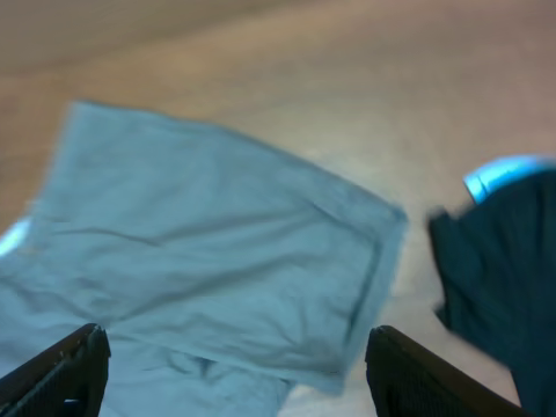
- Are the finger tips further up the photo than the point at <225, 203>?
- No.
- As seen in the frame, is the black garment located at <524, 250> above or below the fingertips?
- The black garment located at <524, 250> appears above the fingertips in the frame.
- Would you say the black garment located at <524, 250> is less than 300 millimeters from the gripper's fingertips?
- No.
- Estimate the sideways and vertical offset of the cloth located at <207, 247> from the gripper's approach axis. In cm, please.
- The gripper should go 4.1 centimeters left and 18.9 centimeters down.
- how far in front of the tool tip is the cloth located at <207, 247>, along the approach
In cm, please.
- The cloth located at <207, 247> is 36.7 centimeters ahead.
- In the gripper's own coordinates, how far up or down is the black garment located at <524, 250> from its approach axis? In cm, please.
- It's 14.3 centimeters down in the gripper's frame.
